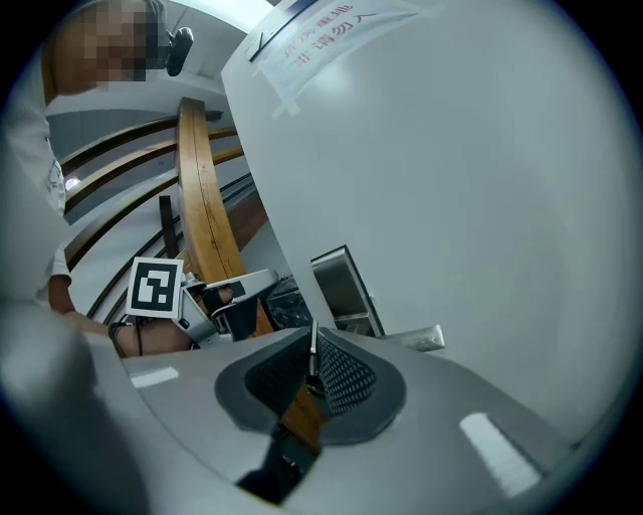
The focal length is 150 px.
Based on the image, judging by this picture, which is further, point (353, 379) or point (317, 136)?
point (317, 136)

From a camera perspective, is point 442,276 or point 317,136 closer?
point 442,276

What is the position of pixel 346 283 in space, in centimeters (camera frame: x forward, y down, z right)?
(22.0, 4.0, 3.6)

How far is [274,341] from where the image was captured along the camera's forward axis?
8.2 cm

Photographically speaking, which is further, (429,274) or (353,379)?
(429,274)

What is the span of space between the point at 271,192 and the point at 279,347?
0.893 feet

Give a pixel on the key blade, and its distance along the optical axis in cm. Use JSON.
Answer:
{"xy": [312, 350], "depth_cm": 10.0}

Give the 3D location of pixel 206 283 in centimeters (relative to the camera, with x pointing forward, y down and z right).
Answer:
(40.4, 8.5, -35.8)

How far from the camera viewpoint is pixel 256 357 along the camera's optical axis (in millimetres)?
63

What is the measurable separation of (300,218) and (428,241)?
0.19 meters

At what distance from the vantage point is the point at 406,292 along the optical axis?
18.0 cm

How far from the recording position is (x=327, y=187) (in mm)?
209

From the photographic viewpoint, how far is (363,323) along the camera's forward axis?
21.0cm

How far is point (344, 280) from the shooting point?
0.22 m

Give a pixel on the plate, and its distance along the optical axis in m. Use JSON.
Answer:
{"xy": [345, 286], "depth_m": 0.222}

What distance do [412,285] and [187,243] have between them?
2.277ft

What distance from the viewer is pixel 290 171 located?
23.8 cm

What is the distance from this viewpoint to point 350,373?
6.9 centimetres

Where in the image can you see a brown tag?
(300,414)

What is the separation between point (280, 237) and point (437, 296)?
0.27m
